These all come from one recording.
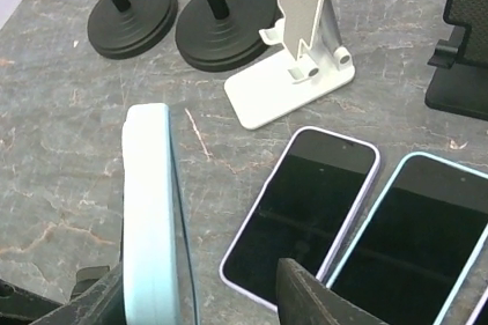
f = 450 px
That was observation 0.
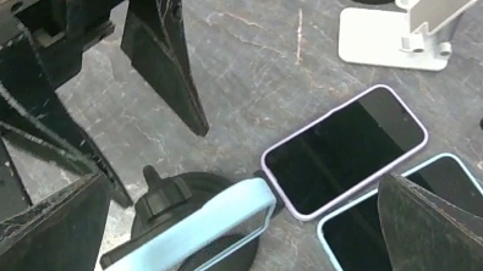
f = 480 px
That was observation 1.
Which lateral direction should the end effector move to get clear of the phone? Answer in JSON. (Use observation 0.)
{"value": "left"}
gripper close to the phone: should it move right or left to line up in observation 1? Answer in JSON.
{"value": "right"}
